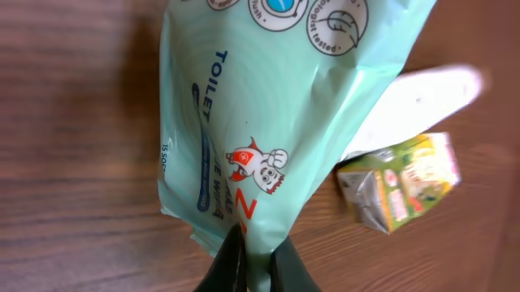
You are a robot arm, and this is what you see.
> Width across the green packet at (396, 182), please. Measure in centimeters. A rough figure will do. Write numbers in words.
six centimetres
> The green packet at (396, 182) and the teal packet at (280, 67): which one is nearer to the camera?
the teal packet
